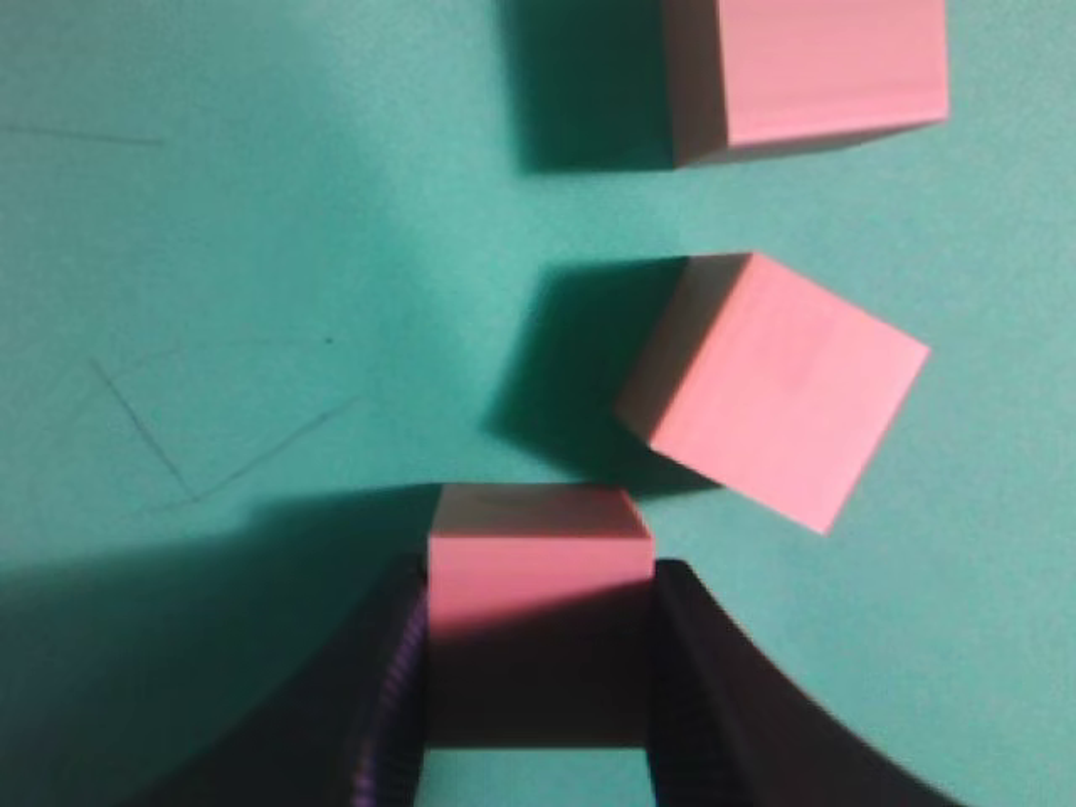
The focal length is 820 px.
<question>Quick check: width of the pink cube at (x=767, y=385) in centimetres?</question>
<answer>Roughly 3.8 cm.</answer>
